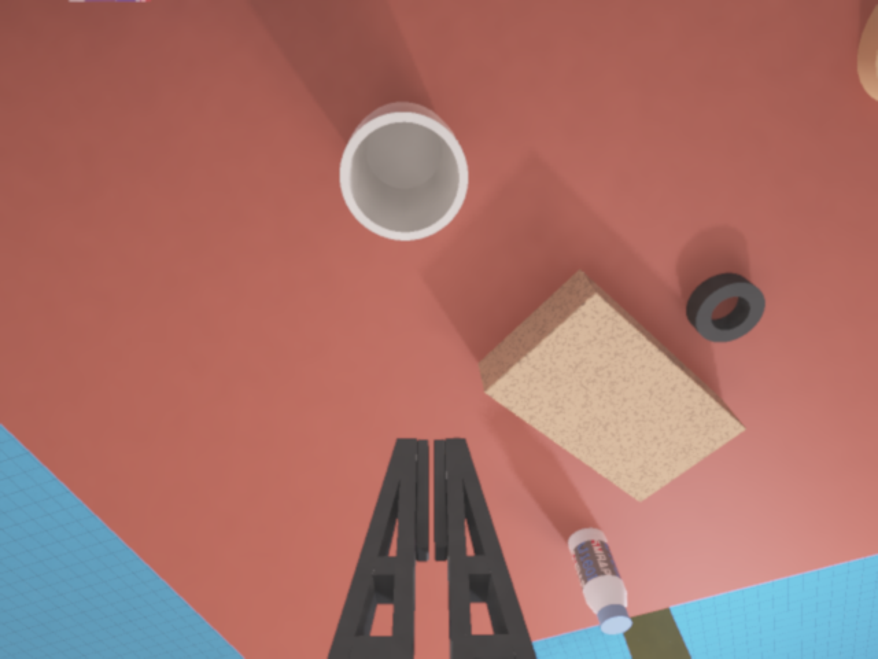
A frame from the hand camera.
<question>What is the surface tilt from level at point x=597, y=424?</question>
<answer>0°</answer>
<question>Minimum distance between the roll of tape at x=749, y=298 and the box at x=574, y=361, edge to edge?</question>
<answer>1 in</answer>
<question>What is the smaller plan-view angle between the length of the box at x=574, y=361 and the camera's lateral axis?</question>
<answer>42°</answer>
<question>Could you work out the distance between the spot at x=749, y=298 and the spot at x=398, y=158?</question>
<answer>12 in</answer>
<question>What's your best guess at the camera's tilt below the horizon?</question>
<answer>59°</answer>
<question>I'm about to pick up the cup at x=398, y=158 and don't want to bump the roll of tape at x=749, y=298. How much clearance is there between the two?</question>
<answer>9 in</answer>
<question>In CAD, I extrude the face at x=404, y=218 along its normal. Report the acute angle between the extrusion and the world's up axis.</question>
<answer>88°</answer>
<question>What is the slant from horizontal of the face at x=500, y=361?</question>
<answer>90°</answer>
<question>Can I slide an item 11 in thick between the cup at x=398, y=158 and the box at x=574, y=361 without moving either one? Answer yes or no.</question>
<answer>no</answer>
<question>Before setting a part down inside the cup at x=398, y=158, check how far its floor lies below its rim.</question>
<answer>3 in</answer>
